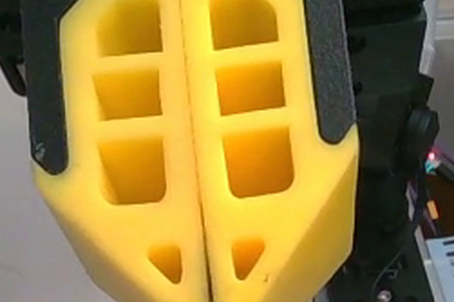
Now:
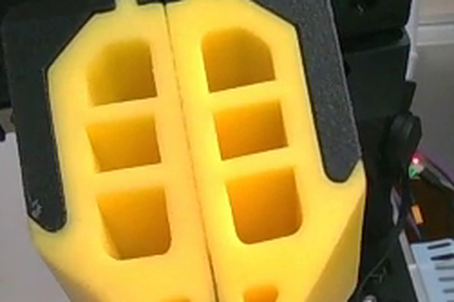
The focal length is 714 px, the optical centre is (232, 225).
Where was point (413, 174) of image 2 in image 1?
[429, 169]
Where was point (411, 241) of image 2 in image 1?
[427, 237]
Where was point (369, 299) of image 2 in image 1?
[384, 294]
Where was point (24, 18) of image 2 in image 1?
moved
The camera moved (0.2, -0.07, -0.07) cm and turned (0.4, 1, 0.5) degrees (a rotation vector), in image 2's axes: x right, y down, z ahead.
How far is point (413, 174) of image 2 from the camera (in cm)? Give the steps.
Same point in image 1: (429, 169)
Lens distortion: small
With the camera's turn undone = (429, 169) rotated by (-0.4, -1, -0.5) degrees = (415, 173)
Disparity in x = 415 − 413 = 2 px, too small to triangulate
Depth ≈ 58.3 cm
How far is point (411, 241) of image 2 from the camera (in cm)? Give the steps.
Same point in image 1: (427, 237)
Lens distortion: small
With the camera's turn undone = (427, 237) rotated by (-0.4, -1, -0.5) degrees = (414, 240)
Disparity in x = 414 − 411 = 3 px, too small to triangulate
Depth ≈ 54.4 cm
